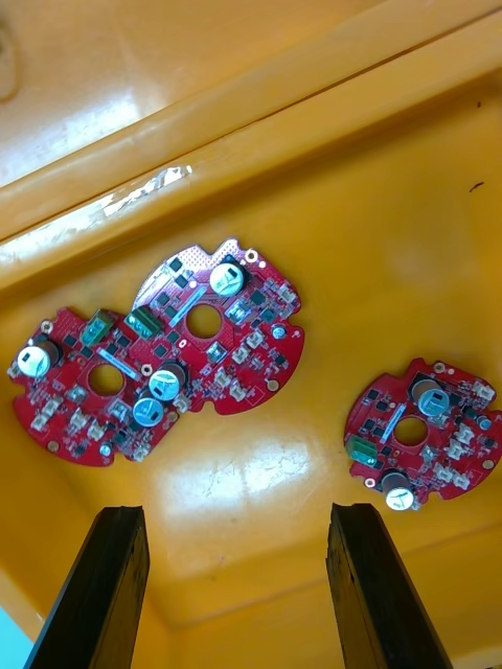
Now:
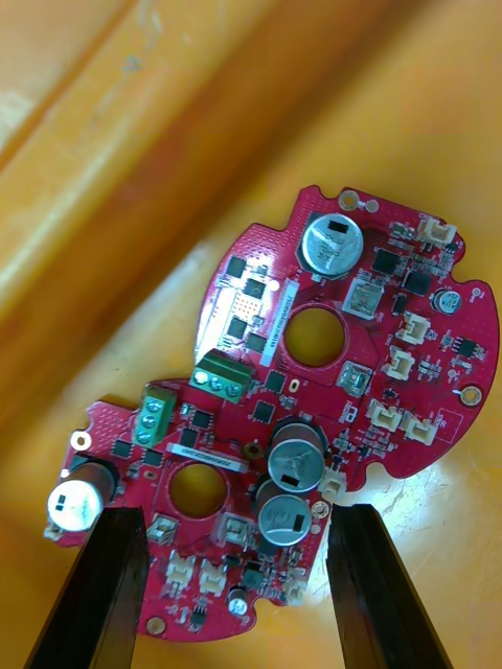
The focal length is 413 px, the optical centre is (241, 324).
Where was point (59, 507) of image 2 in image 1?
[24, 359]
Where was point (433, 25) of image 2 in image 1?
[334, 180]
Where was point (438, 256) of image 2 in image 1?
[285, 306]
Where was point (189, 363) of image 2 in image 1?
[128, 308]
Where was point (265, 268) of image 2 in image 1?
[191, 272]
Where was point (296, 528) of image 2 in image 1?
[152, 418]
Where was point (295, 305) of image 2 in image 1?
[200, 300]
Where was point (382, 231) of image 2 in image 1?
[262, 280]
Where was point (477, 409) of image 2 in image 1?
[273, 393]
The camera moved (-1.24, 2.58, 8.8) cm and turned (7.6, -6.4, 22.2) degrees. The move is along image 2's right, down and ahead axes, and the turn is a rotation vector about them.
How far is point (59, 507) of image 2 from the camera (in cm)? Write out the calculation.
Same point in image 1: (24, 359)
Lens distortion: small
With the camera's turn undone = (24, 359) rotated by (-7.6, 6.4, -22.2) degrees = (112, 481)
Parallax in x = 112 - 59 = 53 px
Pixels from centre = 112 - 241 = -129 px
Depth = (focal length * move right - pixels from centre * move ahead) / parallax = (413 * (-1.24) - (-129) * 8.8) / 53 = (-512.12 - (-1135.2)) / 53 = 623.08 / 53 = 11.8 cm
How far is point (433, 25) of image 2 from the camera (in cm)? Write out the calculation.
Same point in image 1: (334, 180)
Lens distortion: small
With the camera's turn undone = (334, 180) rotated by (-7.6, 6.4, -22.2) degrees = (327, 203)
Parallax in y = 203 - 25 = 178 px
Pixels from centre = 203 - 324 = -121 px
Depth = (focal length * move down - pixels from centre * move ahead) / parallax = (413 * 2.58 - (-121) * 8.8) / 178 = (1065.54 - (-1064.8)) / 178 = 2130.34 / 178 = 12.0 cm
